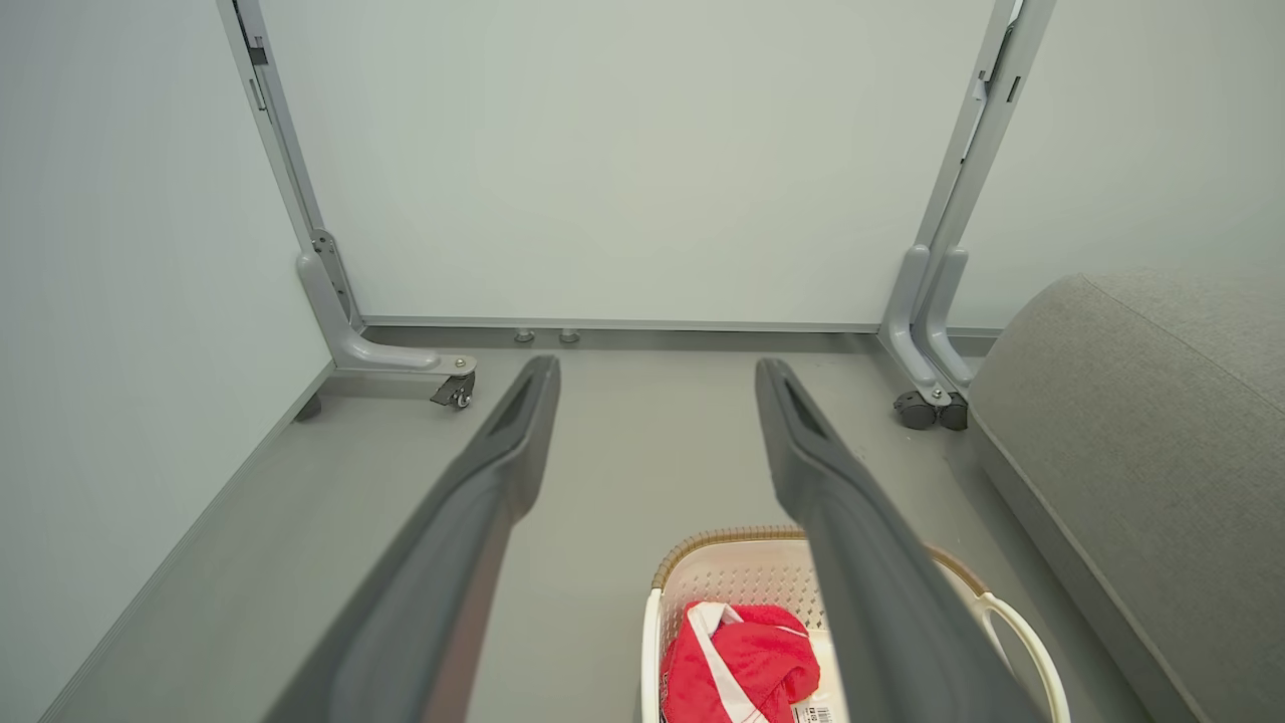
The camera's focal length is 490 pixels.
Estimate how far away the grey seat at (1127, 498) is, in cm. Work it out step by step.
Actual size ≈ 40.8 cm
Edge pixels: (1127, 274), (1127, 677)
Size in pixels = 677 - 274 = 403 px
Distance from the camera = focal length * actual size / size in pixels = 490 * 40.8 / 403 = 49.6 cm
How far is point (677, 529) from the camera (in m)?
0.629
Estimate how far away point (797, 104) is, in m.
0.687
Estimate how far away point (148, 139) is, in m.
0.432
